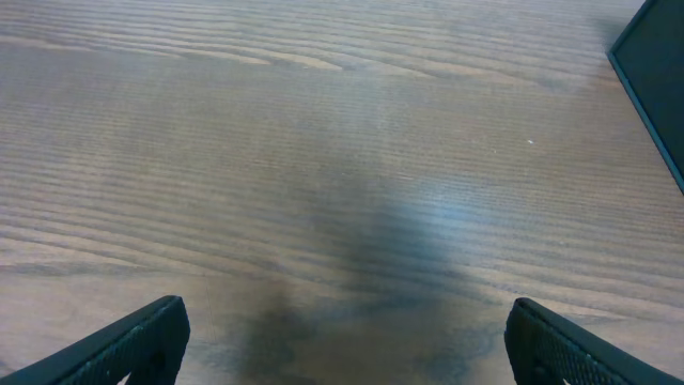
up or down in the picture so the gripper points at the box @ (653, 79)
up
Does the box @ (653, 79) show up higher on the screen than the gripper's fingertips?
yes
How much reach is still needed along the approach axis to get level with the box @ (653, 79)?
about 7.7 inches
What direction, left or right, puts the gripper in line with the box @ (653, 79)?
right
